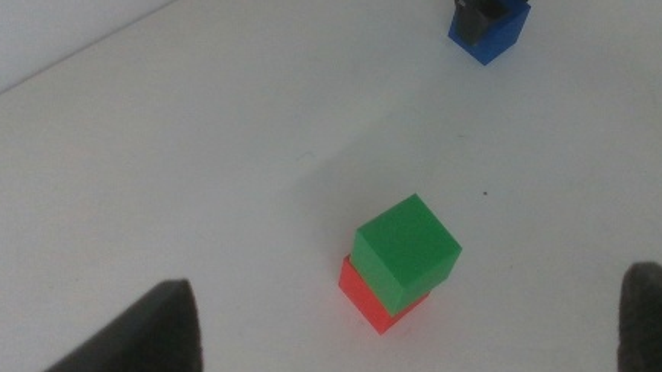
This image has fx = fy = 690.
| end effector approach offset of the green cube at 406,247 | 284 mm |
